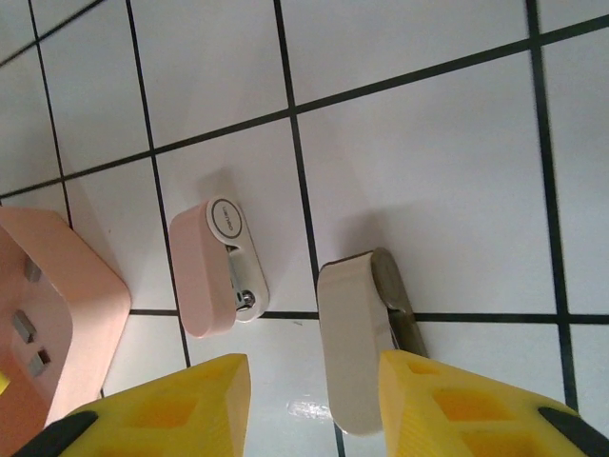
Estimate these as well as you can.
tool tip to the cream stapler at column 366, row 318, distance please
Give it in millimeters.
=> 46
